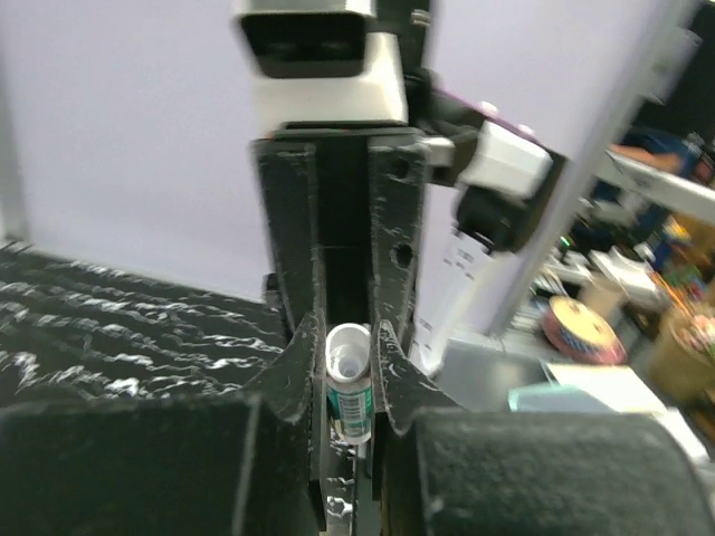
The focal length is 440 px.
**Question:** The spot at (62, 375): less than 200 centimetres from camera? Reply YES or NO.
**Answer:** YES.

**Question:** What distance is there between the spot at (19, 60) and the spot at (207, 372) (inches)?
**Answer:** Approximately 23.7 inches.

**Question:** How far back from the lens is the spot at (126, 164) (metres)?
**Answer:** The camera is 0.800 metres from the spot at (126, 164).

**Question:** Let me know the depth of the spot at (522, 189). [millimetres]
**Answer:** Estimated at 451 millimetres.

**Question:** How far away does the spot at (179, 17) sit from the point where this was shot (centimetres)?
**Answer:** Estimated at 67.4 centimetres.

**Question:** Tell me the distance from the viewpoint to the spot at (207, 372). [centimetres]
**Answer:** Somewhere near 68.8 centimetres.

